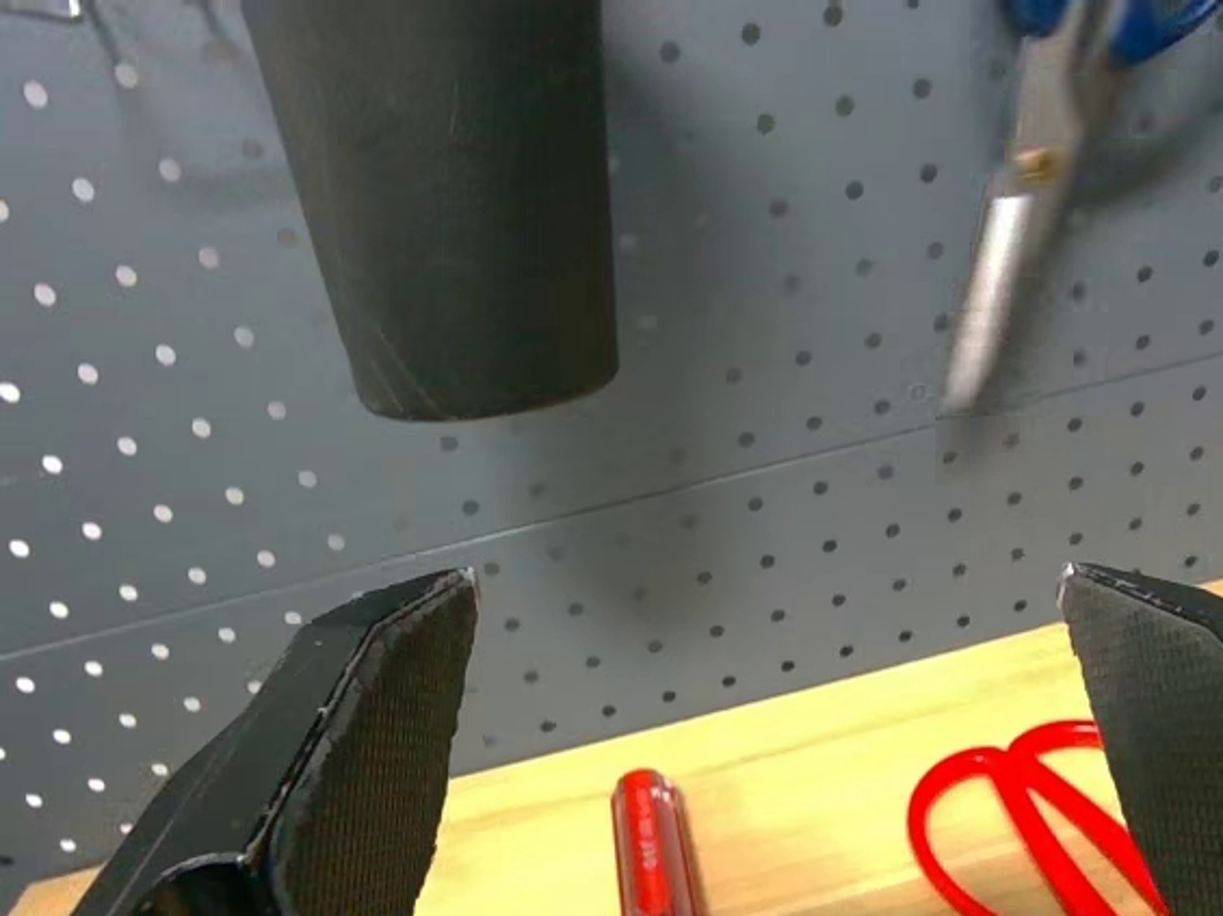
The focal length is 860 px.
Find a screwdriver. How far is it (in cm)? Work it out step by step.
Location: (661, 910)
Edges: (621, 908), (698, 900)
Apparent size = √((698 - 621)² + (908 - 900)²) = 77 px
Real size ≈ 2.5 cm
Depth = focal length · real size / apparent size = 860 · 2.5 / 77 = 27.9 cm
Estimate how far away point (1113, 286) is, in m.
0.30
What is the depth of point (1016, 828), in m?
0.28
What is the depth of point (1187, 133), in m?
0.28
